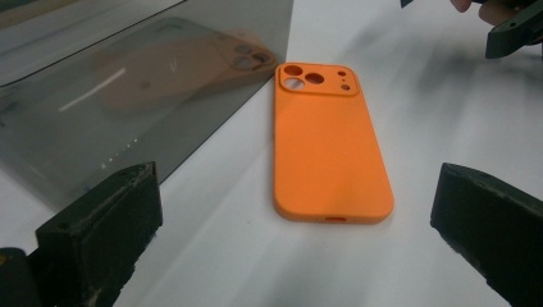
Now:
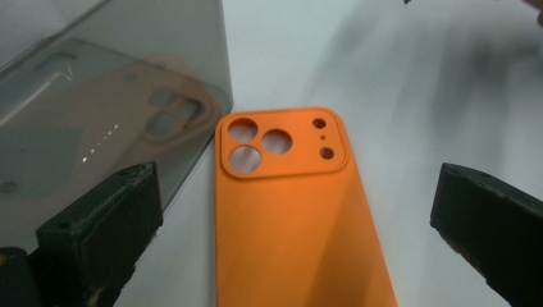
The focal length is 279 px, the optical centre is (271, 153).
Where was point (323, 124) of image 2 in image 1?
[344, 74]
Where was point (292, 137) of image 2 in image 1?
[324, 77]
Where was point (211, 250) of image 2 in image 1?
[268, 129]
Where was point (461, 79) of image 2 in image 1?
[441, 70]
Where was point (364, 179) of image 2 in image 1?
[368, 110]
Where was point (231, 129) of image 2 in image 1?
[285, 70]
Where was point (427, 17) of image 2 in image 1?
[422, 34]
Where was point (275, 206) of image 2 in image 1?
[312, 107]
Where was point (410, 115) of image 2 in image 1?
[403, 83]
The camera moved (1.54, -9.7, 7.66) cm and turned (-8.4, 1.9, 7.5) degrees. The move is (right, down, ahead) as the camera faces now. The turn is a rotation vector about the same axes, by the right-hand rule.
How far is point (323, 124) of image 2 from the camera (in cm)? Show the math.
Match in image 1: (344, 74)
Lens distortion: small
Corrected for the turn = (344, 74) rotated by (8.4, -1.9, -7.5) degrees = (324, 20)
Parallax in y = 20 - 124 = -104 px
Pixels from centre = 20 - 153 = -133 px
Depth = (focal length * move down - pixels from centre * move ahead) / parallax = (279 * (-9.7) - (-133) * 7.66) / (-104) = (-2706.3 - (-1018.78)) / (-104) = -1687.52 / (-104) = 16.2 cm
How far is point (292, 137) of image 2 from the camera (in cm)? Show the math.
Match in image 1: (324, 77)
Lens distortion: small
Corrected for the turn = (324, 77) rotated by (8.4, -1.9, -7.5) degrees = (303, 25)
Parallax in y = 25 - 137 = -112 px
Pixels from centre = 25 - 153 = -128 px
Depth = (focal length * move down - pixels from centre * move ahead) / parallax = (279 * (-9.7) - (-128) * 7.66) / (-112) = (-2706.3 - (-980.48)) / (-112) = -1725.82 / (-112) = 15.4 cm
